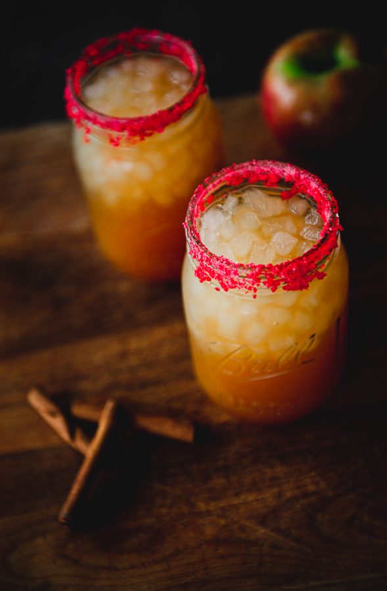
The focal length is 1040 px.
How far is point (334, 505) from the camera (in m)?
0.532
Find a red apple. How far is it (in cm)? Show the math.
Position in the image: (321, 90)
Endpoints: (263, 108), (384, 72)
Span in pixels = √((384 − 263)² + (108 − 72)²) = 126 px
Physical span ≈ 7.8 cm
Distance from the camera = focal length × physical span ÷ span in pixels = 1040 × 7.8 ÷ 126 = 64.4 cm
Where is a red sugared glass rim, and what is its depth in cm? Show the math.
Position in the image: (268, 272)
Endpoints: (189, 253), (336, 205)
Span in pixels = √((336 − 189)² + (253 − 205)²) = 155 px
Physical span ≈ 7.3 cm
Distance from the camera = focal length × physical span ÷ span in pixels = 1040 × 7.3 ÷ 155 = 49.0 cm
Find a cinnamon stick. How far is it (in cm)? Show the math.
Position in the image: (88, 463)
Endpoints: (63, 523), (114, 402)
Span in pixels = √((114 − 63)² + (523 − 402)²) = 131 px
Physical span ≈ 6.9 cm
Distance from the camera = focal length × physical span ÷ span in pixels = 1040 × 6.9 ÷ 131 = 54.8 cm
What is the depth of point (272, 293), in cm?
49.1
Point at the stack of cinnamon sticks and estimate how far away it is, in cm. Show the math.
Position in the image: (99, 437)
Endpoints: (64, 440), (188, 421)
Span in pixels = √((188 − 64)² + (440 − 421)²) = 125 px
Physical span ≈ 6.8 cm
Distance from the camera = focal length × physical span ÷ span in pixels = 1040 × 6.8 ÷ 125 = 56.6 cm
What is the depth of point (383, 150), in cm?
65.2
